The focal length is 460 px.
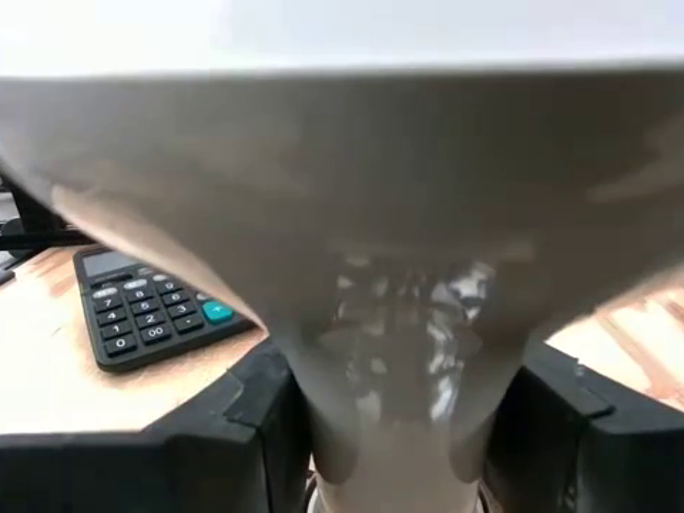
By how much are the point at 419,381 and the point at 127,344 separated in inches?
10.70

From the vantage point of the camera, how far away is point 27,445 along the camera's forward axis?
35 mm

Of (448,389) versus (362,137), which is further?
(448,389)

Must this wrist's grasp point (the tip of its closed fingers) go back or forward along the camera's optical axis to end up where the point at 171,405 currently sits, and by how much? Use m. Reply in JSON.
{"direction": "forward", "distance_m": 0.147}

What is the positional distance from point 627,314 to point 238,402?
0.313m

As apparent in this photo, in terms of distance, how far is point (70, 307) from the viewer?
38.2cm

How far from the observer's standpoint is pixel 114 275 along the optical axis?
1.186 feet

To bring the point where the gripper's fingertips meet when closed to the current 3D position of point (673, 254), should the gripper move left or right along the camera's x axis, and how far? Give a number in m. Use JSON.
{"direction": "right", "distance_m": 0.022}

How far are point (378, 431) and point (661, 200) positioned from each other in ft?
0.157

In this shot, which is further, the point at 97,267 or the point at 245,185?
the point at 97,267

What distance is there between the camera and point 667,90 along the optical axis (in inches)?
1.43

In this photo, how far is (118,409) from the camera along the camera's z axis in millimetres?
255

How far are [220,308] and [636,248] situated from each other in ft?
0.987

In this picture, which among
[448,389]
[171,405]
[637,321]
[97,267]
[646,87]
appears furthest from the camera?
[97,267]

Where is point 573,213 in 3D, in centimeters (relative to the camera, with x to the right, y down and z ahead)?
(2.1, -0.4, 4.2)

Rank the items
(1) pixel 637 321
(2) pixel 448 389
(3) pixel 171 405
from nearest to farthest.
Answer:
(2) pixel 448 389, (3) pixel 171 405, (1) pixel 637 321

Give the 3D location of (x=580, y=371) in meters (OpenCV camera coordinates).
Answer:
(0.037, 0.018, 0.071)

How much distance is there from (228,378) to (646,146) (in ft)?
0.200

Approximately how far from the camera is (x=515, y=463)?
77 millimetres

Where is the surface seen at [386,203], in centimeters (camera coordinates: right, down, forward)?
(0.4, -0.5, 4.3)

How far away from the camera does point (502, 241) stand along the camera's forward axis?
1.75 inches

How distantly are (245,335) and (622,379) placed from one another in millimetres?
226

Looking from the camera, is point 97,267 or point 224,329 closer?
point 224,329

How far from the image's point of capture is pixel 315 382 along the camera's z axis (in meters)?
0.067

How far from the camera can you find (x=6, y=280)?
1.463ft

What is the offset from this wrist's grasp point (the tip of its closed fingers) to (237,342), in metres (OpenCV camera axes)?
(-0.081, 0.039, 0.201)

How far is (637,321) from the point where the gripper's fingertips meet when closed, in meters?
0.257
